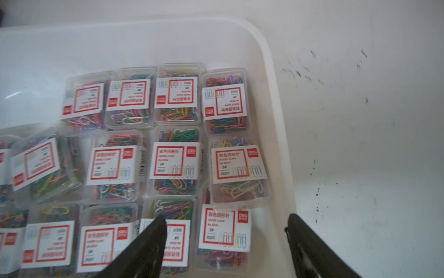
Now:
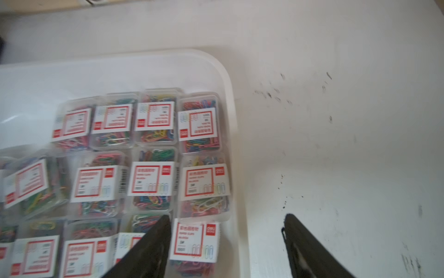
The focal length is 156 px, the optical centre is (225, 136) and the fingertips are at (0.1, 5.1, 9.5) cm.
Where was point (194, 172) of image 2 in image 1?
[224, 153]
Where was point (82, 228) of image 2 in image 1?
[99, 214]
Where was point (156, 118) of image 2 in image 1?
[178, 94]
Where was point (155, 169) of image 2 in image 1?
[179, 150]
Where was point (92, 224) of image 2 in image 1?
[110, 209]
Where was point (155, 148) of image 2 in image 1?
[177, 128]
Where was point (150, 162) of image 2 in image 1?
[173, 142]
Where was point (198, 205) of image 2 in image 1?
[231, 189]
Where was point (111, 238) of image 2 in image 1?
[132, 225]
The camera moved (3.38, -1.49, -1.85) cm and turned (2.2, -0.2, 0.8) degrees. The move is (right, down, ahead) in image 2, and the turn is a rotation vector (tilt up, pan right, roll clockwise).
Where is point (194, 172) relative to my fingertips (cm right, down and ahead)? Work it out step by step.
Same point in image 1: (224, 153)
Lens distortion: small
Corrected for the turn = (224, 153) rotated by (-2.2, 0.2, -0.8) degrees = (225, 159)
Parallax in x = 225 - 194 = 31 px
Pixels from centre = 225 - 225 = 0 px
Depth = (focal length × move right - pixels from centre × move ahead) / parallax = (156 × 3.38 - 0 × (-1.85)) / 31 = (527.28 - 0) / 31 = 527.28 / 31 = 17.0 cm
Right of the camera ≈ -3.4 cm
Down from the camera ≈ 3.7 cm
From the fingertips = (right, down, depth) - fingertips = (-3.4, 3.7, 17.0) - (0.1, 5.1, 9.5) = (-3.5, -1.4, 7.5) cm
Between the fingers? no
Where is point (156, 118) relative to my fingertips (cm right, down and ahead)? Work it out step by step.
Same point in image 1: (178, 94)
Lens distortion: small
Corrected for the turn = (178, 94) rotated by (-2.2, 0.2, -0.8) degrees = (178, 101)
Parallax in x = 178 - 156 = 22 px
Pixels from centre = 178 - 225 = -47 px
Depth = (focal length × move right - pixels from centre × move ahead) / parallax = (156 × 3.38 - (-47) × (-1.85)) / 22 = (527.28 - 86.95) / 22 = 440.33 / 22 = 20.0 cm
Right of the camera = (x - centre x) × depth / focal length = (156 - 225) × 20.0 / 156 = -8.8 cm
Down from the camera = (y - centre y) × depth / focal length = (118 - 136) × 20.0 / 156 = -2.3 cm
From the fingertips = (right, down, depth) - fingertips = (-8.8, -2.3, 20.0) - (0.1, 5.1, 9.5) = (-8.9, -7.4, 10.5) cm
Between the fingers? no
